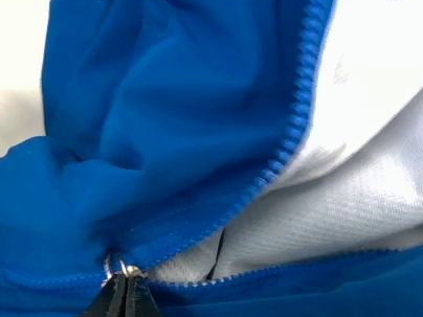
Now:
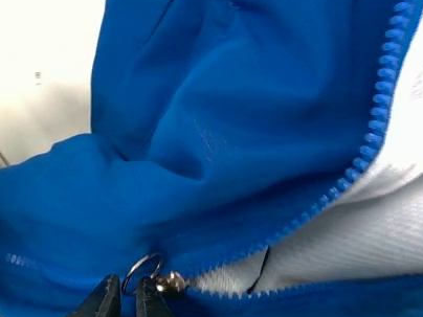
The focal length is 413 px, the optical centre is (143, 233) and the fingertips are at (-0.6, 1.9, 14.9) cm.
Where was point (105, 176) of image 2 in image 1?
[56, 176]
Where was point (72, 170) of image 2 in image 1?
[25, 172]
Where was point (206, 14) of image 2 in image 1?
[145, 14]
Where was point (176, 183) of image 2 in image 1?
[122, 178]
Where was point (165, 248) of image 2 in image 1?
[120, 242]
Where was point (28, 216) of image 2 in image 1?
out of view
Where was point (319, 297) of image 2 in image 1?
[271, 280]
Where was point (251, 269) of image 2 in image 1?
[206, 256]
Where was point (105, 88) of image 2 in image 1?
[54, 91]
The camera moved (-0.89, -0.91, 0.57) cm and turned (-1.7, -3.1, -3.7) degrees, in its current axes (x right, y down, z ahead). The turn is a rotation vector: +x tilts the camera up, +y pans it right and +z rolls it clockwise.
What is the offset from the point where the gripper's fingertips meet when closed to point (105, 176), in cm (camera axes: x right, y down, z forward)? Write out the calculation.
Match in image 1: (56, 176)
Lens distortion: small
Corrected for the turn = (56, 176) rotated by (1.7, 3.1, 3.7) degrees = (83, 159)
Parallax in x = 83 - 105 = -22 px
Pixels from centre = 83 - 143 = -60 px
Depth = (focal length × move right - pixels from centre × move ahead) / parallax = (413 × (-0.89) - (-60) × 0.57) / (-22) = (-367.57 - (-34.2)) / (-22) = -333.37 / (-22) = 15.2 cm
Right of the camera = (x - centre x) × depth / focal length = (105 - 143) × 15.2 / 413 = -1.4 cm
Down from the camera = (y - centre y) × depth / focal length = (176 - 233) × 15.2 / 413 = -2.1 cm
From the fingertips = (right, down, depth) - fingertips = (-1.4, -2.1, 15.2) - (-0.6, 1.9, 14.9) = (-0.8, -4.0, 0.3) cm
Between the fingers? no
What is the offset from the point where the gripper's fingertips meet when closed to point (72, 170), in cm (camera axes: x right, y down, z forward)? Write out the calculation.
Match in image 1: (25, 172)
Lens distortion: small
Corrected for the turn = (25, 172) rotated by (1.7, 3.1, 3.7) degrees = (53, 154)
Parallax in x = 53 - 72 = -19 px
Pixels from centre = 53 - 143 = -90 px
Depth = (focal length × move right - pixels from centre × move ahead) / parallax = (413 × (-0.89) - (-90) × 0.57) / (-19) = (-367.57 - (-51.3)) / (-19) = -316.27 / (-19) = 16.6 cm
Right of the camera = (x - centre x) × depth / focal length = (72 - 143) × 16.6 / 413 = -2.9 cm
Down from the camera = (y - centre y) × depth / focal length = (170 - 233) × 16.6 / 413 = -2.5 cm
From the fingertips = (right, down, depth) - fingertips = (-2.9, -2.5, 16.6) - (-0.6, 1.9, 14.9) = (-2.3, -4.4, 1.7) cm
Between the fingers? no
